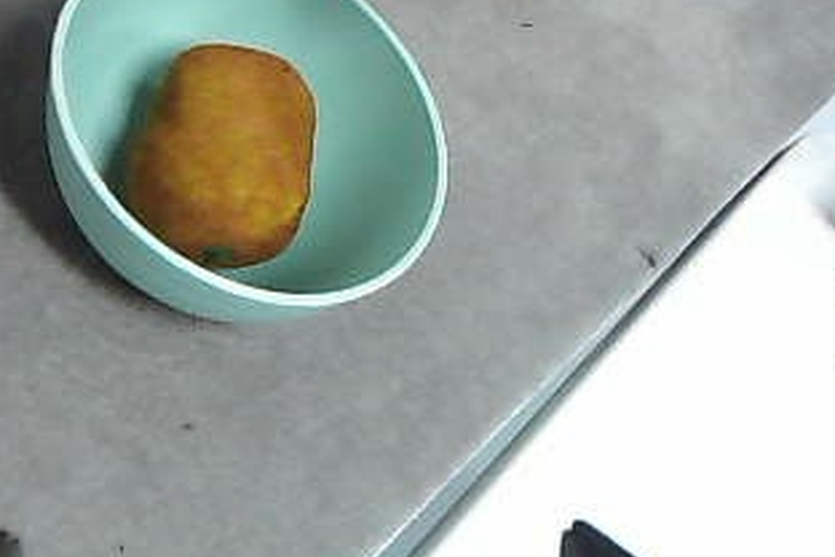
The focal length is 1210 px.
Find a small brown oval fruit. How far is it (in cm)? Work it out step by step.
Pixel: (218, 167)
Edge pixels: (133, 148), (311, 163)
Size in the image = sqrt((311 - 133)^2 + (163 - 148)^2) = 179 px
Real size ≈ 5.1 cm
Depth = focal length * real size / size in the image = 1210 * 5.1 / 179 = 34.5 cm
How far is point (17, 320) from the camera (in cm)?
34.0
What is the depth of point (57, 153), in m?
0.323
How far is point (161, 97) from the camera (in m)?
0.349
